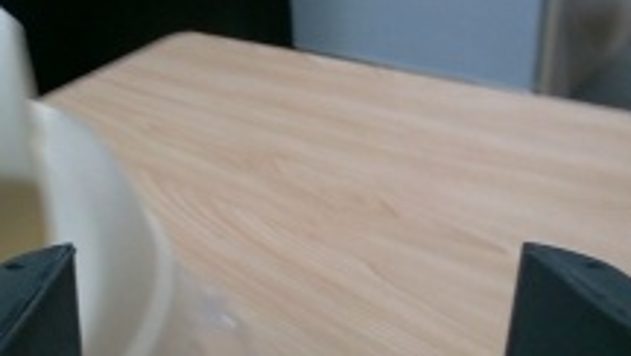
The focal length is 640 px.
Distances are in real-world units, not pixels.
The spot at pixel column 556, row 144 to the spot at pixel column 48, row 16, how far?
Straight line: 112.3 centimeters.
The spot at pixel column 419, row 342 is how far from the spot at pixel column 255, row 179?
Looks like 19.1 centimeters.
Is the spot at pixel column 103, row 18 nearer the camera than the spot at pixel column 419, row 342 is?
No
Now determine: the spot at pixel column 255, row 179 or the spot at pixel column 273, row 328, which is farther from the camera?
The spot at pixel column 255, row 179 is the more distant one.
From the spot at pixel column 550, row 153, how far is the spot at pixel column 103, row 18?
I get 116.4 centimeters.
